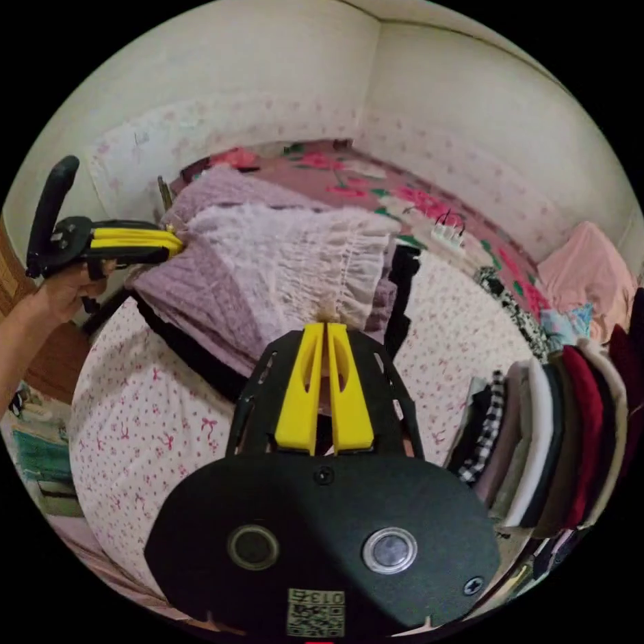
At which pixel can you see a floral bed, and how far away, in centimeters?
=> (x=415, y=200), 119.2 centimetres
If you measured straight from the surface at (x=411, y=198) to the surface at (x=219, y=439) with a ruler, what would you get?
=> Approximately 171.9 centimetres.
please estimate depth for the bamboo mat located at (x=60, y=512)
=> I can't see the bamboo mat here.
